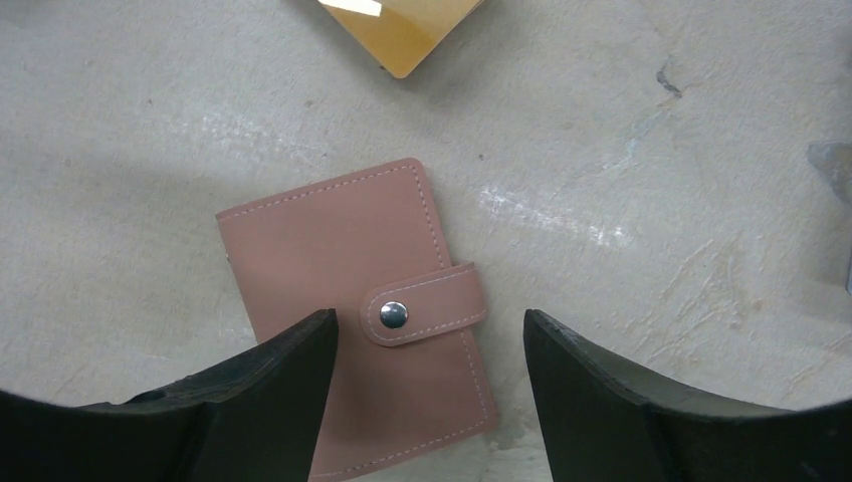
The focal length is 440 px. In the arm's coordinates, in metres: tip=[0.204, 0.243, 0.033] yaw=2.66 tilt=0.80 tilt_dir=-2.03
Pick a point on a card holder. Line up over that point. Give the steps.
Card holder: at (336, 245)
Spot straight below the gripper: (429, 320)
Error right in the image ~ -0.033 m
Error up in the image ~ 0.027 m
Image right, in the arm's axes = (cos(yaw), sin(yaw)) = (cos(2.66), sin(2.66)) = (-0.886, 0.463)
Image up, in the arm's axes = (-sin(yaw), cos(yaw)) = (-0.463, -0.886)
Move = error right * image right + error up * image up = -0.033 * (-0.886, 0.463) + 0.027 * (-0.463, -0.886) = (0.017, -0.039) m
New position = tip + move = (0.204, 0.243) + (0.017, -0.039) = (0.221, 0.204) m
Length of the move = sqrt(0.017**2 + (-0.039)**2) = 0.043 m
Lined up to begin with (within 0.02 m)? 0.043 >= 0.02, so no
